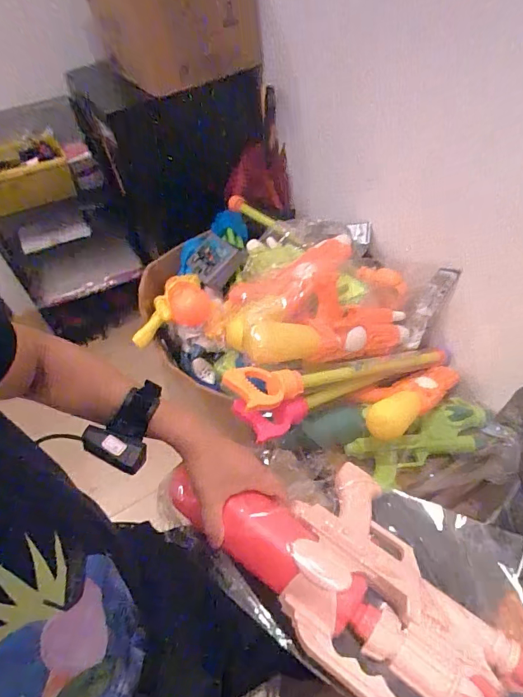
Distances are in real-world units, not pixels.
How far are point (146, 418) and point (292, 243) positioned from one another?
67.7 centimetres

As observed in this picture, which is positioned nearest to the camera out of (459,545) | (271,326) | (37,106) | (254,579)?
(254,579)

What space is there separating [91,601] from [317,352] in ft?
1.808

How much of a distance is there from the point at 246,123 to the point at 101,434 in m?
0.975

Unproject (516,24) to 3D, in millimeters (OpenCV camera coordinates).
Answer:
(250, -317, 403)

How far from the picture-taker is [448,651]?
0.394 metres

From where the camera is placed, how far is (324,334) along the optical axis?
29.70 inches

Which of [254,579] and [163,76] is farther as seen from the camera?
[163,76]

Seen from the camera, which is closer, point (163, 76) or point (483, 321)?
point (483, 321)

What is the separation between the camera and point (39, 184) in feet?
4.304

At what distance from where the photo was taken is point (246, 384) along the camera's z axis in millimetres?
680

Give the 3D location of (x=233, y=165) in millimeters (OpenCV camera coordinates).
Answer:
(-82, -541, 1238)

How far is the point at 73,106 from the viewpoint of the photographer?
1236 mm

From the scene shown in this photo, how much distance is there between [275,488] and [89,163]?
1.219 metres

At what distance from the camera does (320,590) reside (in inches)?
16.28

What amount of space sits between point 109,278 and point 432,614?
1386 mm

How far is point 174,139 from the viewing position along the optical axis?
1241 mm

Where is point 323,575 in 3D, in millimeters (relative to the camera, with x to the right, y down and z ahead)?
(64, 235, 420)

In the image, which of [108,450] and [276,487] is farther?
[276,487]

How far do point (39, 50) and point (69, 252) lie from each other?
0.556 meters

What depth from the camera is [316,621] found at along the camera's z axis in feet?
1.332

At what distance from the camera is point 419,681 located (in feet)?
1.246

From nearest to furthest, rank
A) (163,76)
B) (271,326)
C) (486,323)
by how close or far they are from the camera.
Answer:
1. (271,326)
2. (486,323)
3. (163,76)
